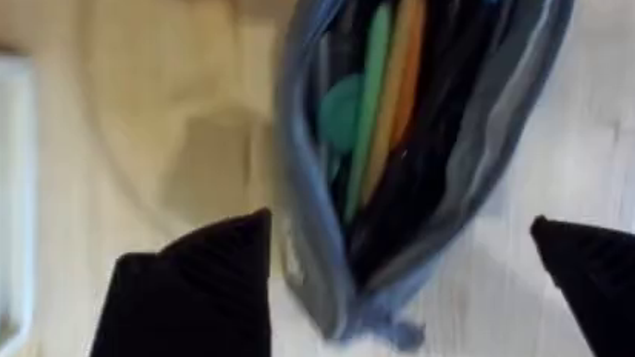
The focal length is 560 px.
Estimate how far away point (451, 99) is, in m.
0.267
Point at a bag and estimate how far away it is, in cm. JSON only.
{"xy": [425, 122], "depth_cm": 27.4}
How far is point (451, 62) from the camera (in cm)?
26.5
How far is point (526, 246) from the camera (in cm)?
33.5
